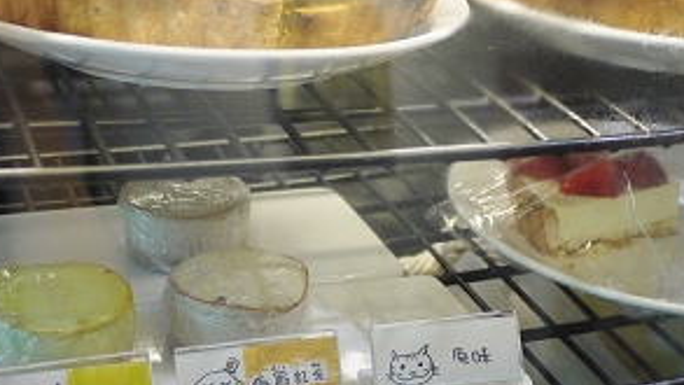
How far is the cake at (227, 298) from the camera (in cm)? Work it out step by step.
Opposite edges: (162, 303), (309, 286)
Real span: about 6.0 cm
Span in the image = sqrt((309 - 162)^2 + (303 - 286)^2) = 148 px
Focal length: about 1210 px
Depth = focal length * real span / span in the image = 1210 * 6.0 / 148 = 49.1 cm
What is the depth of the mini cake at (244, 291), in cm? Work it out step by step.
Opposite edges: (162, 303), (309, 286)
Real span: about 6.0 cm
Span in the image = sqrt((309 - 162)^2 + (303 - 286)^2) = 148 px
Depth = focal length * real span / span in the image = 1210 * 6.0 / 148 = 49.1 cm
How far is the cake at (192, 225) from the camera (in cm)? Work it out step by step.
Opposite edges: (121, 225), (250, 225)
Real span: about 6.9 cm
Span in the image = 250 - 121 = 129 px
Depth = focal length * real span / span in the image = 1210 * 6.9 / 129 = 64.7 cm
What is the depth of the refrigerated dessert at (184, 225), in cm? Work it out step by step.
Opposite edges: (120, 224), (250, 224)
Real span: about 6.9 cm
Span in the image = 250 - 120 = 130 px
Depth = focal length * real span / span in the image = 1210 * 6.9 / 130 = 64.2 cm
